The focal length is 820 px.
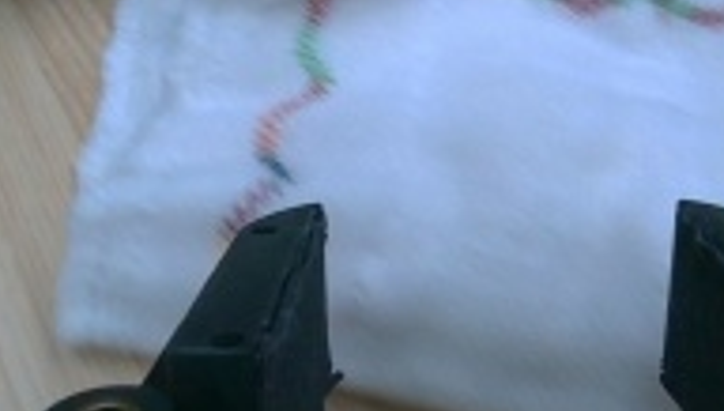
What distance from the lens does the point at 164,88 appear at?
0.181 metres

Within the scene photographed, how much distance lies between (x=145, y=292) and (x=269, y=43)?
0.064 meters

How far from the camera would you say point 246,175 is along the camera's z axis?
157 mm

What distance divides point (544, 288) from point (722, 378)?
5.0cm

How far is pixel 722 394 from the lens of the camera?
8.4 centimetres

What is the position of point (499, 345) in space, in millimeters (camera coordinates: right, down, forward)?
(23, 23, 133)

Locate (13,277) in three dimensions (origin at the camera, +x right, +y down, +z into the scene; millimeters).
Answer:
(-65, 13, 159)

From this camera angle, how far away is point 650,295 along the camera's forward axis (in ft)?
0.430

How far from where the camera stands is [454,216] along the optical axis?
0.457ft

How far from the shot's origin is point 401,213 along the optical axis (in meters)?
0.140

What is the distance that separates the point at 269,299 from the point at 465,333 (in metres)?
0.061

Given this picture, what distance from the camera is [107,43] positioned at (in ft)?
0.626

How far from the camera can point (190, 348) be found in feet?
0.235

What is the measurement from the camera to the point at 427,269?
134 mm

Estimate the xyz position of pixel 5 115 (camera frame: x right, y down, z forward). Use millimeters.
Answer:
(-74, -19, 178)
